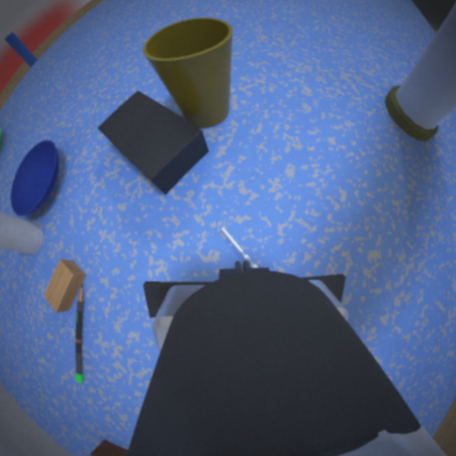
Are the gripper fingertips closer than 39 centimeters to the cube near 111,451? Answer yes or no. yes
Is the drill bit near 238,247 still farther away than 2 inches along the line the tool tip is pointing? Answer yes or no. no
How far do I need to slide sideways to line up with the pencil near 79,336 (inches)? 7.0 inches left
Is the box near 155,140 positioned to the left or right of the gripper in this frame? left
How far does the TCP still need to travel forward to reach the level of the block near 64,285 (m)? 0.006 meters
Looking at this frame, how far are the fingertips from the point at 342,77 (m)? 0.293 meters
